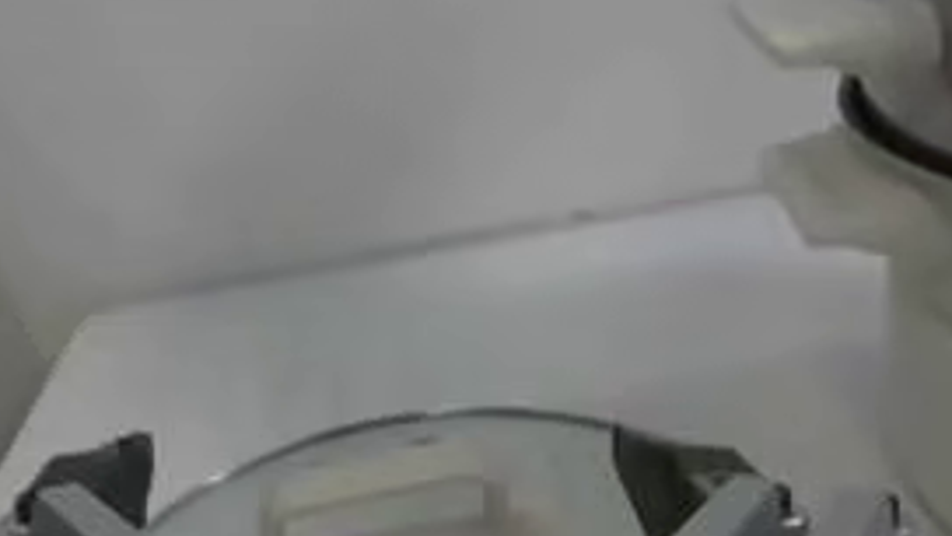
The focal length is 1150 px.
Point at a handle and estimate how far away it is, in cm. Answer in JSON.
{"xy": [855, 208], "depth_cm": 36.2}
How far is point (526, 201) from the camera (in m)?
0.745
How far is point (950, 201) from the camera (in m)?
0.333
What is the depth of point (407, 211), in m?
0.753
